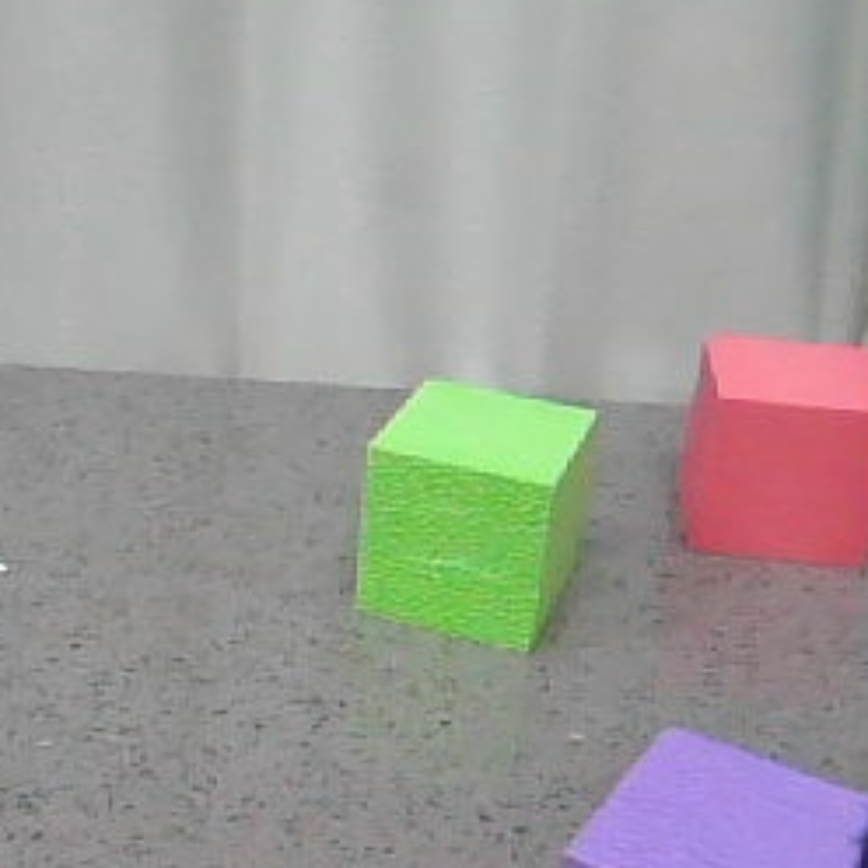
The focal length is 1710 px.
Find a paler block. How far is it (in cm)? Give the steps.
Pixel: (481, 477)
Endpoints: (448, 631), (496, 391)
Span in the image = sqrt((496 - 448)^2 + (631 - 391)^2) = 245 px
Actual span: about 8.1 cm
Distance from the camera = focal length * actual span / span in the image = 1710 * 8.1 / 245 = 56.5 cm
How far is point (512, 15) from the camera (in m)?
0.66
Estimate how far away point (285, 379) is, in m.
0.73
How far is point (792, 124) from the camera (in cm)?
67.2
